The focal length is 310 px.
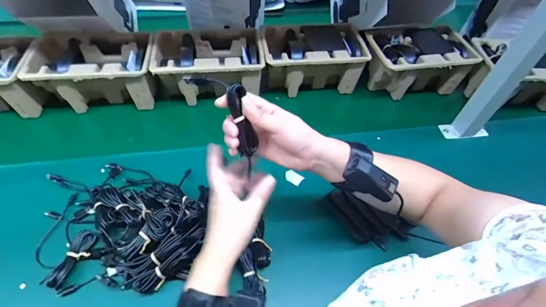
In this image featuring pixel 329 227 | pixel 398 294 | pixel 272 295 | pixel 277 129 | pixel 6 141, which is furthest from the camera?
pixel 6 141

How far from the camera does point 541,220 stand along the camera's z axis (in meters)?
0.271

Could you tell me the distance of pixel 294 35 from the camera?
712 millimetres

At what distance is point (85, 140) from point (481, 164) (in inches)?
36.48

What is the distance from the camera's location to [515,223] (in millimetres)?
286

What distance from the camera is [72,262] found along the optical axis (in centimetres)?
45.4

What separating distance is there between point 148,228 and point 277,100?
0.412 metres

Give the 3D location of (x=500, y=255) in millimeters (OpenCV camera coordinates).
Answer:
(194, 87, 263)

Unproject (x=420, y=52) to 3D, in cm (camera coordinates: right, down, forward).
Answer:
(33.0, -22.8, 69.4)

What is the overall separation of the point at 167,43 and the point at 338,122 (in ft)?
1.427

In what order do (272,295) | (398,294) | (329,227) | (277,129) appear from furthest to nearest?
(329,227)
(272,295)
(277,129)
(398,294)

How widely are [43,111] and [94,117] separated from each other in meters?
0.100

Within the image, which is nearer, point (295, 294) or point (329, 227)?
point (295, 294)

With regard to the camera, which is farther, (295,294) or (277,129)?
(295,294)

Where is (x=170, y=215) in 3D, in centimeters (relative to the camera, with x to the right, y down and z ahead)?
(-15.8, 9.5, 47.4)

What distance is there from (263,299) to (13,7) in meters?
0.749

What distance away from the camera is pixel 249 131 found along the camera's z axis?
1.232ft

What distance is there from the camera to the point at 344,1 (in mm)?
785

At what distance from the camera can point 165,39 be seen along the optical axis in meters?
0.666

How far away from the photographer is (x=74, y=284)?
44.5 cm

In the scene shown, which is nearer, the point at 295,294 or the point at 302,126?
the point at 302,126

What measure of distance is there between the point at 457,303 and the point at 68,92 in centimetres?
70.2

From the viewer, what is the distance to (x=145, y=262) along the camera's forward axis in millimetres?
438
